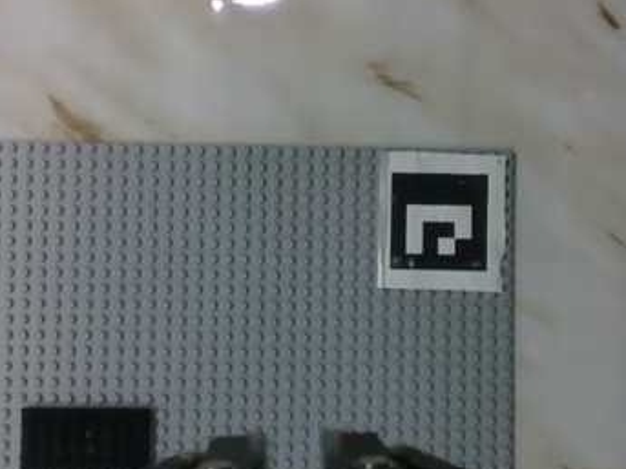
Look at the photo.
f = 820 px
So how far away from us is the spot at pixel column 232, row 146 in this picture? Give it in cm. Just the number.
42.5
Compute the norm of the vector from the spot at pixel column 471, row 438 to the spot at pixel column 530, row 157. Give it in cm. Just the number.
14.7
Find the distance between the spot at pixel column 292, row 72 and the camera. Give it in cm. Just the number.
42.7
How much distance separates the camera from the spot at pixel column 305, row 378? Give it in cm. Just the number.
42.3
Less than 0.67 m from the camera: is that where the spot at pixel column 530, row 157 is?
yes
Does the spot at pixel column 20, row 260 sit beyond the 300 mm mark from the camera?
yes
